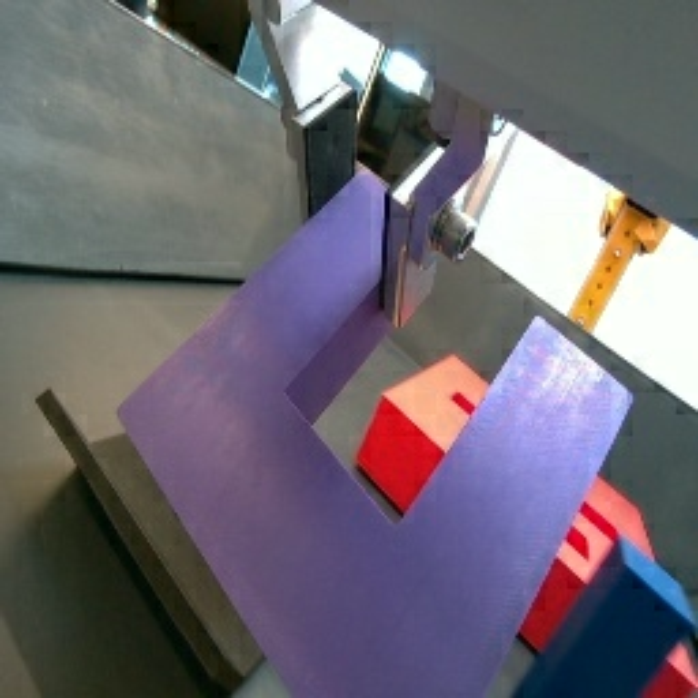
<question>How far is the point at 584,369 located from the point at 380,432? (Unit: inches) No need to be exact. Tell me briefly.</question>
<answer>The distance separating the point at 584,369 and the point at 380,432 is roughly 7 inches.</answer>
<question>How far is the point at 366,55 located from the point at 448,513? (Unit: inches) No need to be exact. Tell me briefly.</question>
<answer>The distance separating the point at 366,55 and the point at 448,513 is roughly 128 inches.</answer>
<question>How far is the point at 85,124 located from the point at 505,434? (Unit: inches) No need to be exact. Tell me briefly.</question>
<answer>The distance separating the point at 85,124 and the point at 505,434 is roughly 15 inches.</answer>
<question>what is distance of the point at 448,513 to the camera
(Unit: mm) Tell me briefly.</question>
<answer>The camera is separated from the point at 448,513 by 144 millimeters.</answer>
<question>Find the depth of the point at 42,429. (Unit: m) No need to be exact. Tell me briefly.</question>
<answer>In this image, the depth of the point at 42,429 is roughly 0.22 meters.</answer>
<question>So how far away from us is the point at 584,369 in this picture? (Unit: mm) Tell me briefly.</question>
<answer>The z-distance from the camera to the point at 584,369 is 167 millimeters.</answer>
